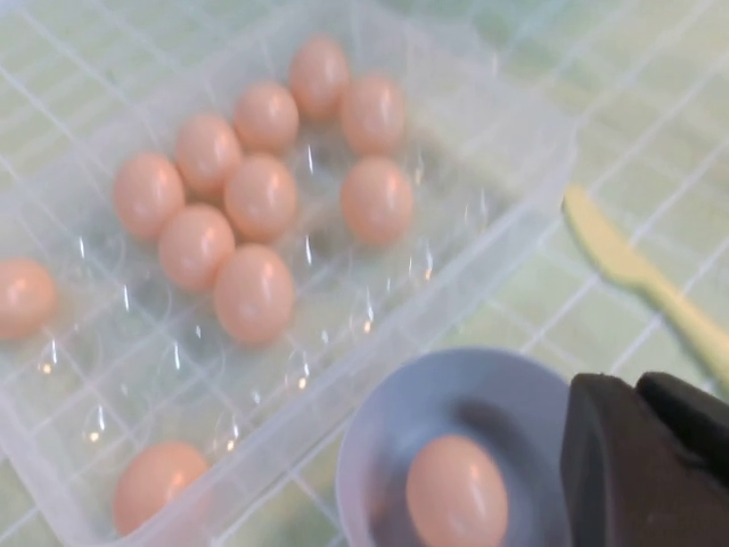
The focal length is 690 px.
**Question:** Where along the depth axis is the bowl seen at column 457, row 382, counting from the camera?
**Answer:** 338 mm or so.

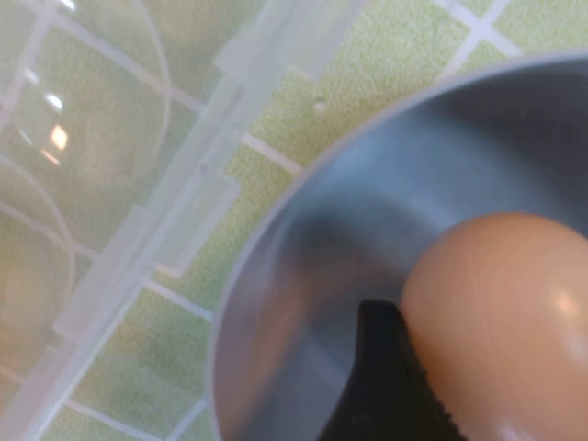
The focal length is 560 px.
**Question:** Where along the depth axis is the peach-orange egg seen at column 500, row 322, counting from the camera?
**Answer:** 99 mm or so.

